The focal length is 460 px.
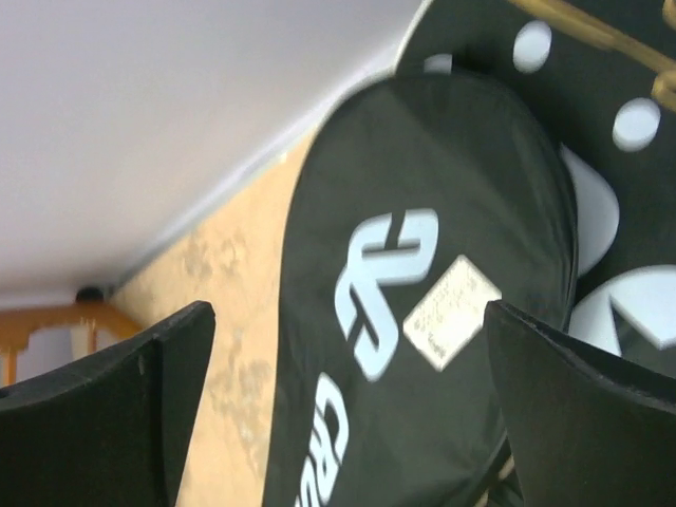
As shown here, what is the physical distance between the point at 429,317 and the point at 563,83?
14.6cm

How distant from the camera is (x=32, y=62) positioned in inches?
10.66

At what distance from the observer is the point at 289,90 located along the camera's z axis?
14.31 inches

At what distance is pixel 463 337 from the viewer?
260mm

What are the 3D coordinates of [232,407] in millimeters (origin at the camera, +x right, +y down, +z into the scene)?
(-114, 167, 499)

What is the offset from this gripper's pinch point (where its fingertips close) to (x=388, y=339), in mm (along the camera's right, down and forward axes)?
(29, 38, 149)

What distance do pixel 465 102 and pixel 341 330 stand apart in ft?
0.564

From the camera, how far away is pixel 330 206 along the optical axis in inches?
13.02

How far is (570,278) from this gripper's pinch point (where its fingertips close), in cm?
12.5

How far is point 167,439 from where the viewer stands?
0.112m

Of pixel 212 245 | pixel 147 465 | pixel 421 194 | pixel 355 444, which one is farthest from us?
pixel 212 245

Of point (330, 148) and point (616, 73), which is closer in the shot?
point (616, 73)

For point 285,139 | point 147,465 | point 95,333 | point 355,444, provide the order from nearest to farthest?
point 147,465, point 355,444, point 285,139, point 95,333

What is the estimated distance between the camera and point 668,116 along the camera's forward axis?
0.199 meters

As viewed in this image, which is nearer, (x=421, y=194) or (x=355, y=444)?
(x=421, y=194)

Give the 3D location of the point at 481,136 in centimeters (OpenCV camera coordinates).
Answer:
(7.8, -6.3, 24.7)

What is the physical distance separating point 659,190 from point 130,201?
1.487 ft

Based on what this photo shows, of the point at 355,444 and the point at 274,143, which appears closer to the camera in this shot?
the point at 355,444

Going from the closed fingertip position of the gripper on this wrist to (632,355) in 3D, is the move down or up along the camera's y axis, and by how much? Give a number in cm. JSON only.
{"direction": "down", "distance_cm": 3.1}

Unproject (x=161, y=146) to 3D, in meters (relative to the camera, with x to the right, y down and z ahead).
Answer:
(-0.149, -0.090, 0.392)

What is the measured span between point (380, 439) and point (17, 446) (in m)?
0.267

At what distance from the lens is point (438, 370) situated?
271mm

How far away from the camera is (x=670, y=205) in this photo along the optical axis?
199mm

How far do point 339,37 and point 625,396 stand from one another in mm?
307

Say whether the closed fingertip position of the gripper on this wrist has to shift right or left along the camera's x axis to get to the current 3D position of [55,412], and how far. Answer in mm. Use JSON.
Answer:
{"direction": "left", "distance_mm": 47}

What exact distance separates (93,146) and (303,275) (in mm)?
194

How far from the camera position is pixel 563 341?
4.01 inches
